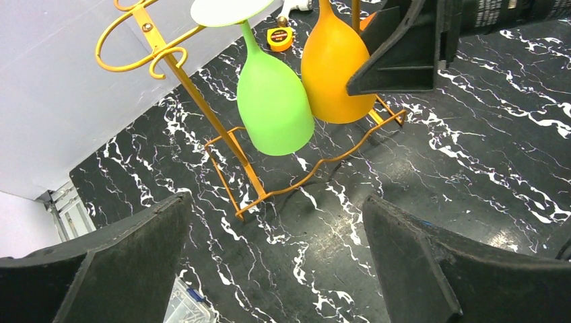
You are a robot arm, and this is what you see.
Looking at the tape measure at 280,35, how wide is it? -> Roughly 5.7 cm
